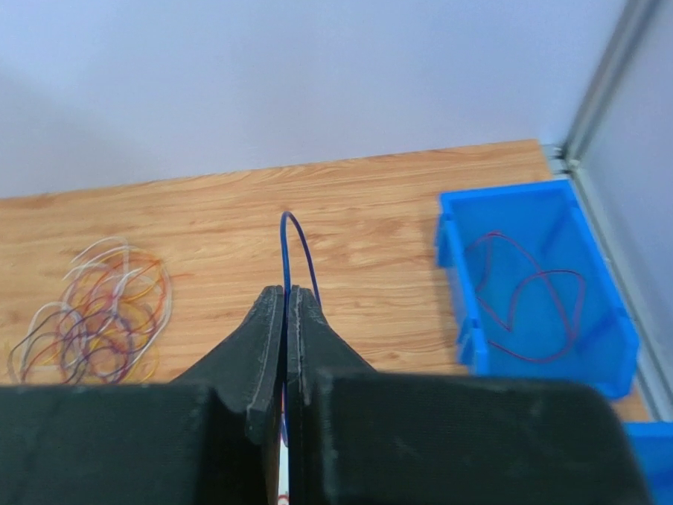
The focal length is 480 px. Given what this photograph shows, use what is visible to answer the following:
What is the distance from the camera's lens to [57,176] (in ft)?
2.516

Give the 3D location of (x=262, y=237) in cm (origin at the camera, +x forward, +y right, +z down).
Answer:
(71.7, -11.3, -2.2)

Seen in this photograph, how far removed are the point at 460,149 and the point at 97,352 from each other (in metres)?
0.624

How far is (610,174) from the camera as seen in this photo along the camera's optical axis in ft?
2.343

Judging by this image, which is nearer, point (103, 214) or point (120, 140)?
point (120, 140)

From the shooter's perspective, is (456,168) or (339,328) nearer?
(339,328)

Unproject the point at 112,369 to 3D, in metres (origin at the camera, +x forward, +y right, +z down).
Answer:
(0.619, -0.301, 0.158)

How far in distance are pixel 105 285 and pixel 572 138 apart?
29.27 inches

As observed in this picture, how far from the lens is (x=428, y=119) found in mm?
729

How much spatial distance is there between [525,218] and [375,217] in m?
0.203

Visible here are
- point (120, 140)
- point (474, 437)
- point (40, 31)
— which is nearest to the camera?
point (474, 437)

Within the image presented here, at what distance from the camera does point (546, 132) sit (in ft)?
2.530

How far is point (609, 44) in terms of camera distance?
638 millimetres

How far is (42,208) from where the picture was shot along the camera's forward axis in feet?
2.568

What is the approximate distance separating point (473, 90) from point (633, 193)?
247 mm

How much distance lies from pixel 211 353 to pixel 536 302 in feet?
1.999

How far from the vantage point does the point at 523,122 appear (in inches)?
29.58

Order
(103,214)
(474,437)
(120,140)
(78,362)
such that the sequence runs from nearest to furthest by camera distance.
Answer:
(474,437) < (78,362) < (120,140) < (103,214)

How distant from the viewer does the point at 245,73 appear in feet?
2.069

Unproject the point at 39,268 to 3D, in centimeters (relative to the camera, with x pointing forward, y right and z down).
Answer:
(71.6, -47.4, 2.6)

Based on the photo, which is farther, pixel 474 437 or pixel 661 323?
pixel 661 323

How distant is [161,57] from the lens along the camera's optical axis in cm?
59.6

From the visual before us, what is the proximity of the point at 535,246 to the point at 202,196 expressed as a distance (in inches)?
19.69
